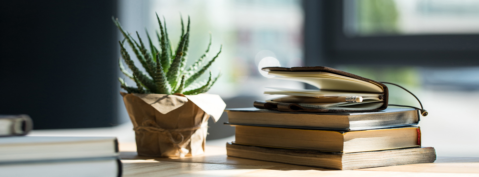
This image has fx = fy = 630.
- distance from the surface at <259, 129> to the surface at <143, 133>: 13.6 centimetres.
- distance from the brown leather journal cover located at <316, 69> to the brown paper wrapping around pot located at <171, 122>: 17.8 centimetres.
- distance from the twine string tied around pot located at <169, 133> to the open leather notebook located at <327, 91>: 18.1 centimetres.
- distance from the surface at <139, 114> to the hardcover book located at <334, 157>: 22.8 centimetres.
